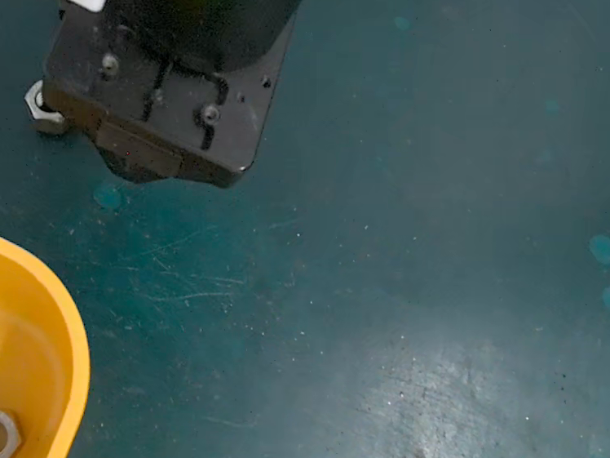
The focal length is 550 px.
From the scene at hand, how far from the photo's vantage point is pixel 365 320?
29.0 cm

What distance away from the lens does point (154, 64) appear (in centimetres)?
15.9

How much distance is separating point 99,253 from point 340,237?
4.97 inches

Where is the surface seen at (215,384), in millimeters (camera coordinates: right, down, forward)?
(-44, 71, 256)

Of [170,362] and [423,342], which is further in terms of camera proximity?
[423,342]

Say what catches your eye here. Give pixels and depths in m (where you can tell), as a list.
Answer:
- box (75, 361): 0.183 m
- silver nut (41, 113)

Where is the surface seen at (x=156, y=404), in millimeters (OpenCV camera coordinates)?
(-71, 78, 244)

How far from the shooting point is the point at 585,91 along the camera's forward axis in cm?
38.3

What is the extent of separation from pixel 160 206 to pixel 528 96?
0.757 feet

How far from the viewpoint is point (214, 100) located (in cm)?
16.5

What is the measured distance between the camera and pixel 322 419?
0.27m

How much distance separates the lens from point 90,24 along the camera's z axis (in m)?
0.16

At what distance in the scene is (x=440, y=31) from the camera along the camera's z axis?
369 millimetres

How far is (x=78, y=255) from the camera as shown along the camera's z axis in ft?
0.84

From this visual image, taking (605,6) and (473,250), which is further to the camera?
(605,6)

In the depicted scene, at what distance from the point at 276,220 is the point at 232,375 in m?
0.08

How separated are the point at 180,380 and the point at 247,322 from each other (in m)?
0.04

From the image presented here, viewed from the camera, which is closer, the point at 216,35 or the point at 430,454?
the point at 216,35
